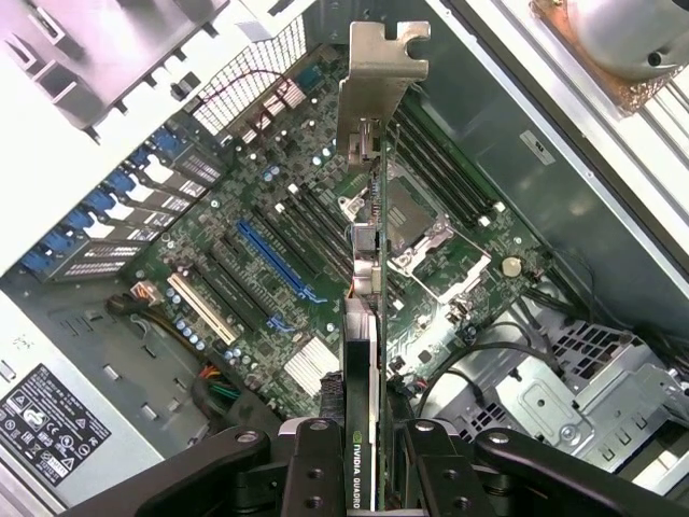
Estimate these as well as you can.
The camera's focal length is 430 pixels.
Prompt: Can you see whether pixel 571,192 or the CPU socket at 415,221 is farther from the camera?
Response: The CPU socket at 415,221.

Prompt: How far off is the motherboard at 269,217 from whoever took this picture? Roughly is fine. Spell it out.
Response: Forty-one centimetres.

Prompt: What is the distance between the camera and pixel 688,298? Roughly is fine. Spell it out.
Response: Twenty-eight centimetres.

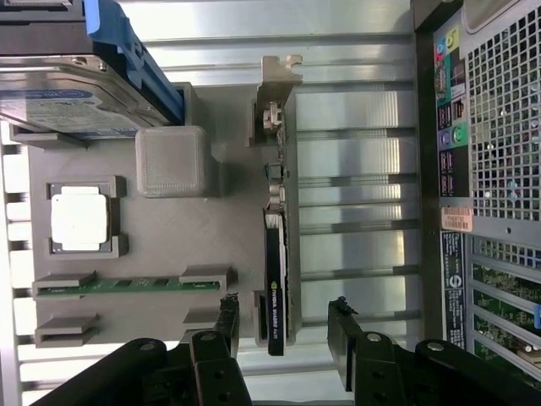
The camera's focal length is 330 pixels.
Prompt: Can you see whether the gpu at 276,255 or the grey block at 171,161 is farther from the camera?
Response: The gpu.

Prompt: How far off is pixel 298,171 from whoever took this picture? Roughly is fine. Spell it out.
Response: Twenty-eight centimetres.

Prompt: What is the distance between the camera and pixel 107,364? Roughly is fine. Spell it out.
Response: Nine centimetres.

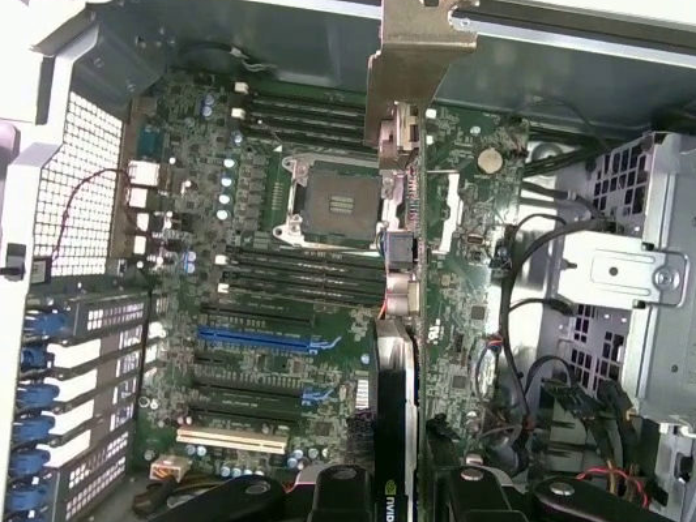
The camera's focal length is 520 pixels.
Prompt: Can you see whether the metal drive cage at 690,299 or the motherboard at 286,260 is farther from the camera?
Response: The motherboard.

Prompt: How far off is pixel 645,183 from whoever took this picture? Roughly is fine. Spell it out.
Response: Thirty-four centimetres.

Prompt: What is the distance between the camera and pixel 137,210? Roughly is fine. Spell it out.
Response: Forty centimetres.

